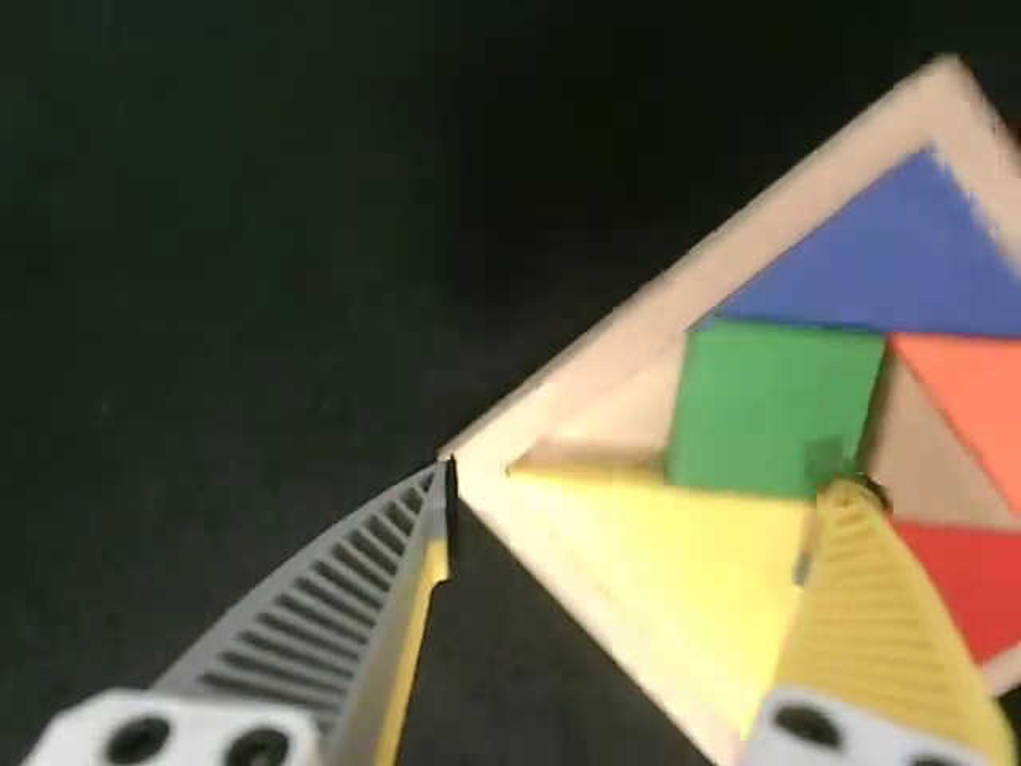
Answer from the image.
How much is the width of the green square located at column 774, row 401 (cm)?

3.6 centimeters.

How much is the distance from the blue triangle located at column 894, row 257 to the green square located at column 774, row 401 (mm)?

33 millimeters.

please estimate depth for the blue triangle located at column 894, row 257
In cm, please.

12.9 centimeters.

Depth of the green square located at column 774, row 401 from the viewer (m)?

0.138 meters.

